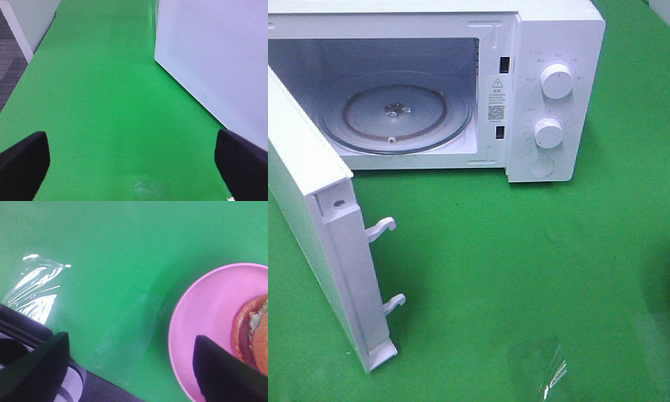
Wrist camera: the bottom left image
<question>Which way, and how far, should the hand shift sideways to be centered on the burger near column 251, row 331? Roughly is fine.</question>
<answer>right by 15 cm</answer>
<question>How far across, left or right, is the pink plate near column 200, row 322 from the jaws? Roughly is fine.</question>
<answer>right by 9 cm</answer>
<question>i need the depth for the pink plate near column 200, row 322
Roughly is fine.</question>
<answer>28 cm</answer>
